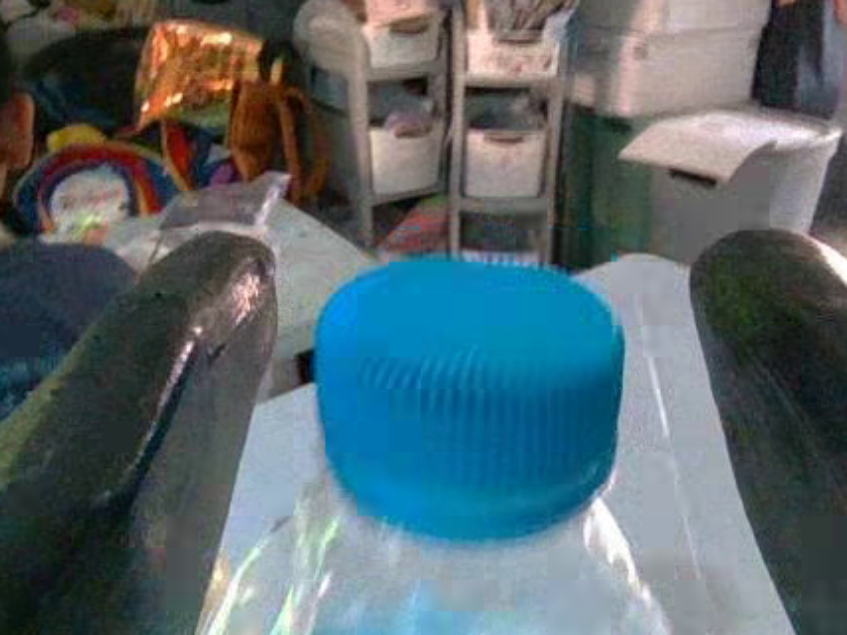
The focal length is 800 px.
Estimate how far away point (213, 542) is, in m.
0.070
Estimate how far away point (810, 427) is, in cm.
7.0
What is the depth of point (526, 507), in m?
0.070
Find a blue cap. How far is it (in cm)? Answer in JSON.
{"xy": [465, 389], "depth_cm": 6.9}
